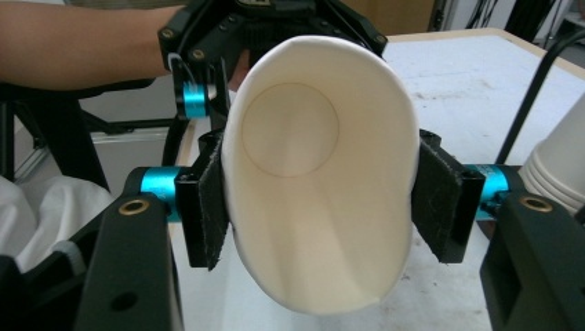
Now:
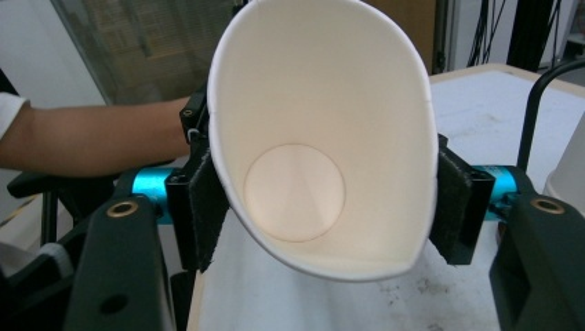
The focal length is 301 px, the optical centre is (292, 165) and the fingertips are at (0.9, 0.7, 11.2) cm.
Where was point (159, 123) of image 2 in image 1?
[135, 35]
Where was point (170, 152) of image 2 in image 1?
[148, 70]
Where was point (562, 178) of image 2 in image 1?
[552, 149]
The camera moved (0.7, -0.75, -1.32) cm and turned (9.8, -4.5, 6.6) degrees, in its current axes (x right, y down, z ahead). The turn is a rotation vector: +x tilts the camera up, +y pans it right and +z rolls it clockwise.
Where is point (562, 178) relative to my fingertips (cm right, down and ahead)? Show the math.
Same point in image 1: (552, 149)
Lens distortion: small
Without the rotation = (552, 149) rotated by (-9.8, 4.5, -6.6) degrees = (594, 168)
Shift in x = 594 - 562 = 32 px
Pixels from centre = 594 - 292 = 302 px
Depth = (focal length × move right - pixels from centre × move ahead) / shift = (301 × 0.7 - 302 × (-1.32)) / 32 = (210.7 - (-398.64)) / 32 = 609.34 / 32 = 19.0 cm
Right of the camera ≈ 17.2 cm
Down from the camera ≈ 0.9 cm
Offset = (right, down, depth) - fingertips = (17.2, 0.9, 19.0) - (0.9, 0.7, 11.2) = (16.3, 0.2, 7.8) cm
Between the fingers? no
